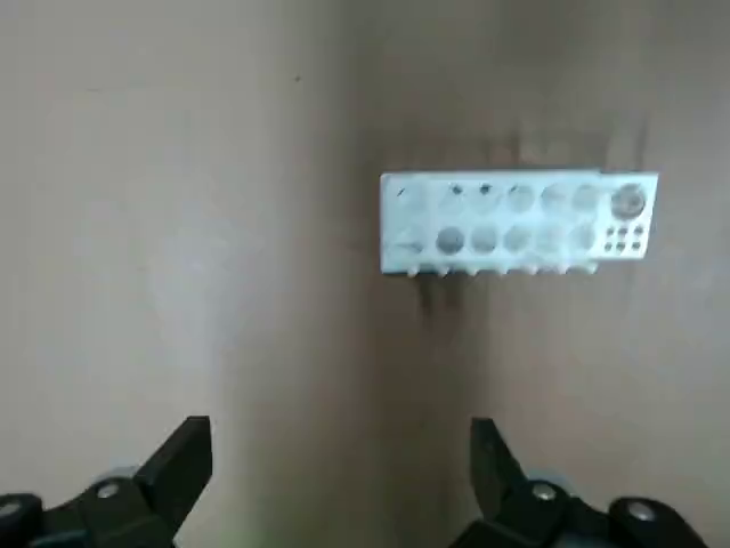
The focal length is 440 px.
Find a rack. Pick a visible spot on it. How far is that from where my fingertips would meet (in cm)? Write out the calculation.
Where the fingertips would meet: at (343, 424), depth ≈ 15.6 cm
Rack: at (520, 224), depth ≈ 36.6 cm
Forward = object depth - fingertip depth = 36.6 - 15.6 = 21.0 cm
Right of the fingertips ≈ 13.5 cm
Down from the fingertips ≈ -9.7 cm
Total distance = √(forward² + right² + down²) = √(21.0² + 13.5² + (-9.7)²) = 26.8 cm
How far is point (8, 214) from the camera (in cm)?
43.5
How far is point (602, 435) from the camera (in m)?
0.54
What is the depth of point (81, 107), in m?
0.41
